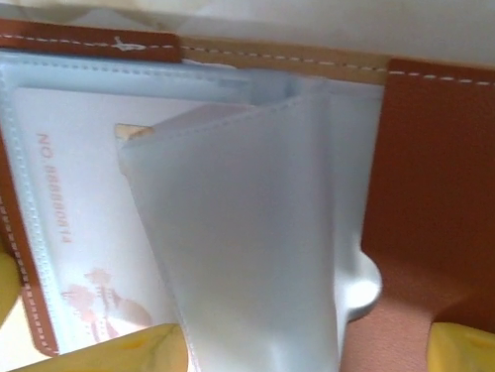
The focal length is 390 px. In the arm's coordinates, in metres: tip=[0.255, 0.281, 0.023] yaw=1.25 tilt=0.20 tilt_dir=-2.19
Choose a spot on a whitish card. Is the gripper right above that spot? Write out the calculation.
Whitish card: at (72, 220)
Where the gripper would land: (308, 340)
Error right in the picture ~ -0.064 m
Error up in the picture ~ 0.023 m
Picture right, in the arm's axes = (cos(yaw), sin(yaw)) = (cos(1.25), sin(1.25)) = (0.315, 0.949)
Picture up, in the arm's axes = (-sin(yaw), cos(yaw)) = (-0.949, 0.315)
Move = error right * picture right + error up * picture up = -0.064 * (0.315, 0.949) + 0.023 * (-0.949, 0.315) = (-0.042, -0.053) m
New position = tip + move = (0.255, 0.281) + (-0.042, -0.053) = (0.213, 0.228) m
Distance to move = sqrt((-0.042)**2 + (-0.053)**2) = 0.068 m
Lined up (within 0.02 m)? 0.068 >= 0.02, so no
